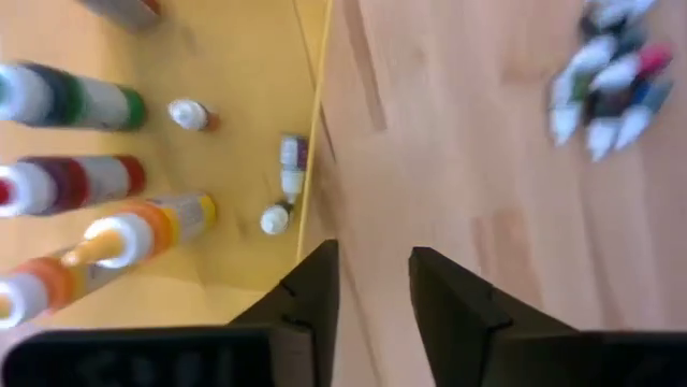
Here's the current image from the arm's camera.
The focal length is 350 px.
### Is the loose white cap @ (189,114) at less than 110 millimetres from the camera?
No.

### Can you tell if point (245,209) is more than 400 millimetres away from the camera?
No.

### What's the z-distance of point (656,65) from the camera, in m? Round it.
Looks like 0.23 metres.

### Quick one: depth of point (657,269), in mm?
I'd estimate 268 millimetres.

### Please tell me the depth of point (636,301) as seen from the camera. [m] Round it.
About 0.27 metres from the camera.

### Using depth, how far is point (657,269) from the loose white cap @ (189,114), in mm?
Estimated: 362 millimetres.

